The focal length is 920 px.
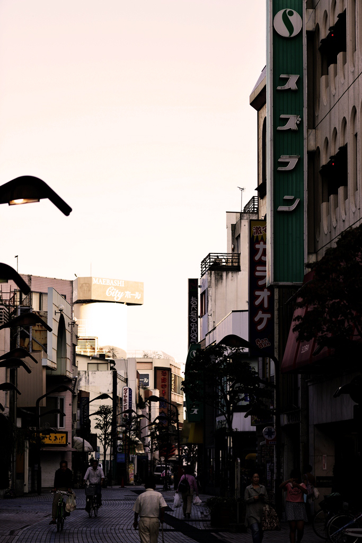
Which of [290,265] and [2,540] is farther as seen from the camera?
[290,265]

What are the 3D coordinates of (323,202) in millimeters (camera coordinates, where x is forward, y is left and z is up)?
(31203, -4847, 2333)

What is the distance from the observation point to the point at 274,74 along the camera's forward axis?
3014 centimetres

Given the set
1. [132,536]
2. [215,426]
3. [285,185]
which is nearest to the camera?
[132,536]

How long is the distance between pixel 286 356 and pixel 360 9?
37.3 ft

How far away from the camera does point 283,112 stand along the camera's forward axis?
1183 inches

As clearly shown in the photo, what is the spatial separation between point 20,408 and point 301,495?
156 ft

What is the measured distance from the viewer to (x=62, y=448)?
74.7 metres

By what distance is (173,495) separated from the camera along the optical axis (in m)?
57.4

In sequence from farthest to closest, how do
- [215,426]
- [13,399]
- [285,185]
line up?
[215,426] → [13,399] → [285,185]

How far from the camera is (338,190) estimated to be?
95.8 ft

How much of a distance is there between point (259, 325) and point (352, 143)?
1339cm

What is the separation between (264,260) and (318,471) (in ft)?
35.2

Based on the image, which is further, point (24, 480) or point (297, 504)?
point (24, 480)

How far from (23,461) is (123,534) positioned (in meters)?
38.3

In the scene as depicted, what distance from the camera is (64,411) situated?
7800 cm

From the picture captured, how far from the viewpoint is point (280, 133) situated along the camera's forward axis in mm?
30031

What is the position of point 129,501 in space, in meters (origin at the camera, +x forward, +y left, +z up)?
(47.41, 2.68, -11.87)

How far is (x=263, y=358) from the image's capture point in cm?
4638

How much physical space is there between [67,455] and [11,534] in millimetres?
53951

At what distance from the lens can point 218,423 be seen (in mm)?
62156

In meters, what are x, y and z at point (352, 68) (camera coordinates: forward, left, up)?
(27.58, -5.16, 6.09)

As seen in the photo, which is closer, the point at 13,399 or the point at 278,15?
the point at 278,15
